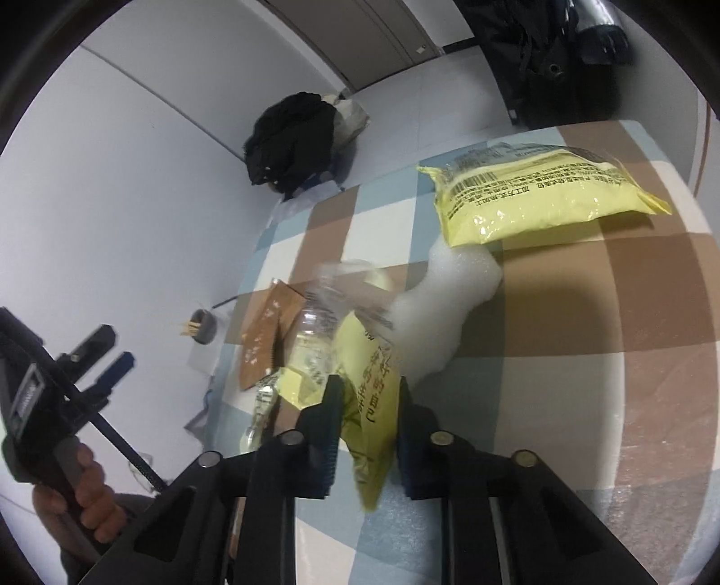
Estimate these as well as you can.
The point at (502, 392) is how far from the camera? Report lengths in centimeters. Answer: ~11.7 cm
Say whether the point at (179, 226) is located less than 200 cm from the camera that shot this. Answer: yes
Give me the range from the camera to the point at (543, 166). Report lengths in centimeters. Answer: ~10.2 cm
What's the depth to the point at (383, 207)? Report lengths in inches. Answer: ~8.6 in
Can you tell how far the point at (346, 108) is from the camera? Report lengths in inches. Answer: ~45.6 in
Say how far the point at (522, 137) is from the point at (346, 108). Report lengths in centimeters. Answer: ~138.1 cm
